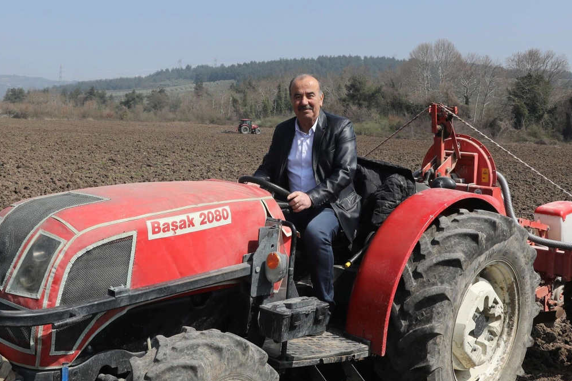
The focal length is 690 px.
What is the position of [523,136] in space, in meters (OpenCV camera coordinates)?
(12.28, -2.77, 36.02)

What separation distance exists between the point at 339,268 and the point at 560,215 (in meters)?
2.36

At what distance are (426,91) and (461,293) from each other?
2146 inches

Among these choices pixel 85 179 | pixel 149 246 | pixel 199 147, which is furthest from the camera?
pixel 199 147

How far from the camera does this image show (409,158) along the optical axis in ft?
72.3

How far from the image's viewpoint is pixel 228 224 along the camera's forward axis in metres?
3.46

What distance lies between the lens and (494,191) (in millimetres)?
5449

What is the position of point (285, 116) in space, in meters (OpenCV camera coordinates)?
(-0.04, -6.88, 64.59)

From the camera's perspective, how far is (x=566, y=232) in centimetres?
553

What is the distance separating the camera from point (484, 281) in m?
4.32

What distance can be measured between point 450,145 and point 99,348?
3.56 m

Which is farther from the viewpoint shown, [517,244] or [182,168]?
[182,168]

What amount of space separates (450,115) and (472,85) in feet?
156

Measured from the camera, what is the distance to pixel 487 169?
557 cm

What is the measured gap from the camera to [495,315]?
4326mm

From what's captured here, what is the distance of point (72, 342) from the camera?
2.96 meters

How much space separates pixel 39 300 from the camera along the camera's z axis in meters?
2.85

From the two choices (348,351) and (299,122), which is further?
(299,122)

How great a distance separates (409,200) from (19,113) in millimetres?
65589

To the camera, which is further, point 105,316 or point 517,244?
point 517,244

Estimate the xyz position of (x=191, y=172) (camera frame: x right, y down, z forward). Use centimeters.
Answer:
(-225, -43, 1636)

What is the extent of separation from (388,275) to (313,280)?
425 mm

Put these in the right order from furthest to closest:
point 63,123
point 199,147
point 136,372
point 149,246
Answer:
point 63,123, point 199,147, point 149,246, point 136,372
